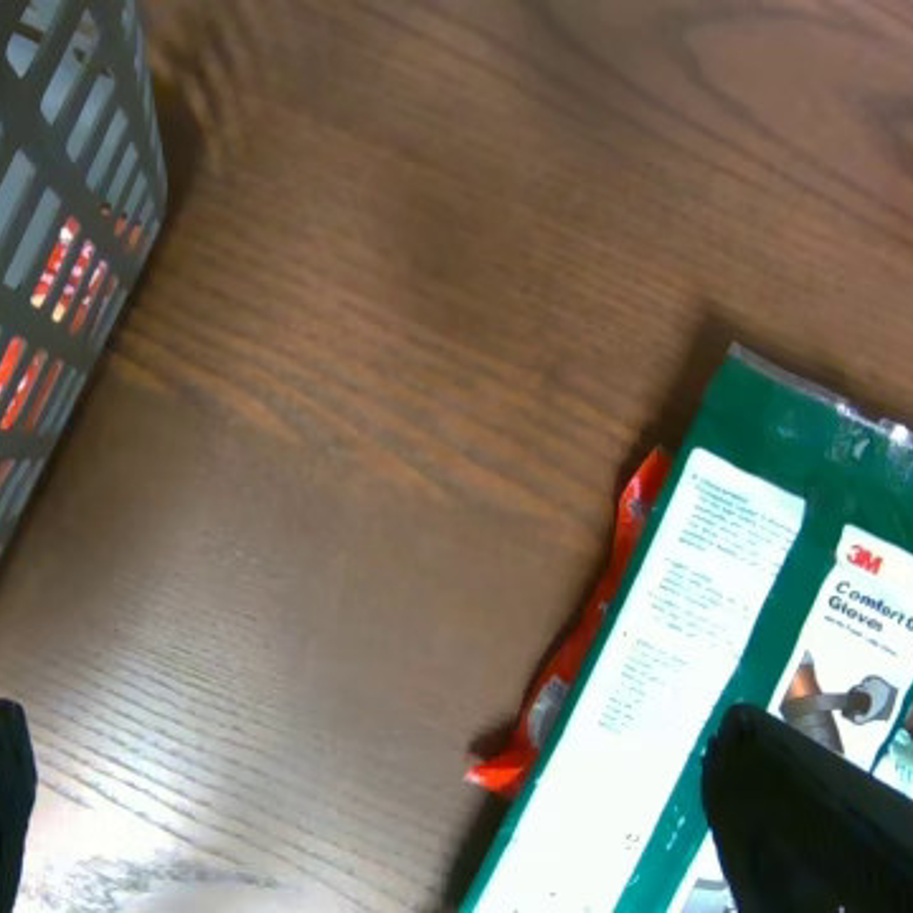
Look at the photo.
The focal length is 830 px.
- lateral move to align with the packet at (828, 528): 18.7 centimetres to the right
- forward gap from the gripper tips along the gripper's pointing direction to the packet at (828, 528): 21.3 centimetres
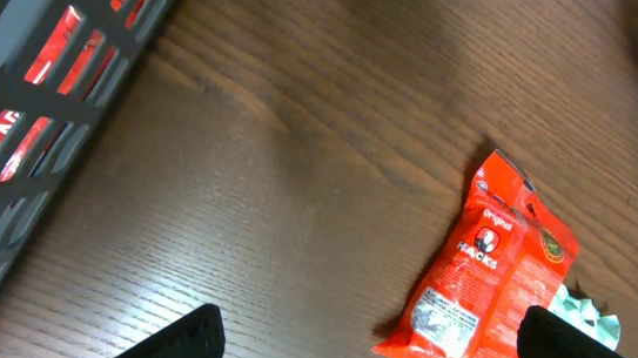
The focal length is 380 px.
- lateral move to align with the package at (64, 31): 9.2 centimetres to the left
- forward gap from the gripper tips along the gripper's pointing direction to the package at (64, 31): 5.3 centimetres
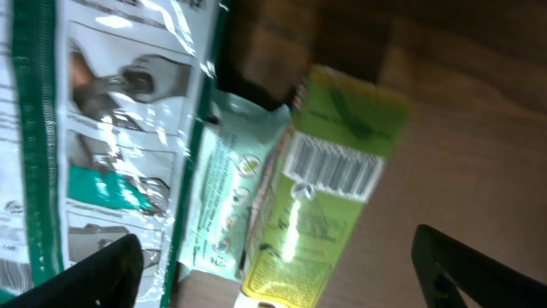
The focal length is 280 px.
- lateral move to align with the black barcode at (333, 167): 2.4 centimetres to the right
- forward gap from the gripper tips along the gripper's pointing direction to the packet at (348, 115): 2.7 centimetres
